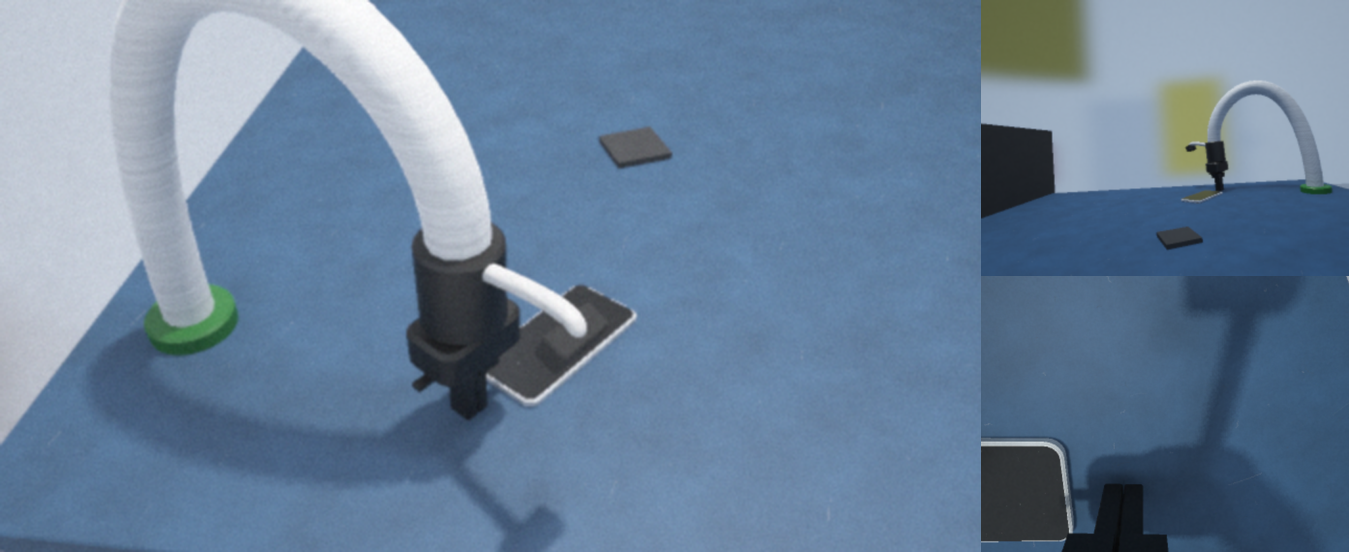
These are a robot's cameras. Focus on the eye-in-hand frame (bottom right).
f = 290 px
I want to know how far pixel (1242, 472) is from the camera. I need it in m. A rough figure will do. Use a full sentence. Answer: Pixel (1242, 472) is at a depth of 0.19 meters.
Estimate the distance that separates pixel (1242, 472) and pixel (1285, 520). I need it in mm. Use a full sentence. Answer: Measured point to point, pixel (1242, 472) and pixel (1285, 520) are 54 millimeters apart.
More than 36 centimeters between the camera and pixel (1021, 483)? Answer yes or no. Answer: No
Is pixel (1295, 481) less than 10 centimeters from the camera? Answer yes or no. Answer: No
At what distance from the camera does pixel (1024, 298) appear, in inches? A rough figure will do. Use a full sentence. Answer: The distance between the lens and pixel (1024, 298) is 6 inches.
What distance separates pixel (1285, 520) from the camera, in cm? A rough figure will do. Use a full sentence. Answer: Measured from the camera, pixel (1285, 520) is 21 centimeters away.
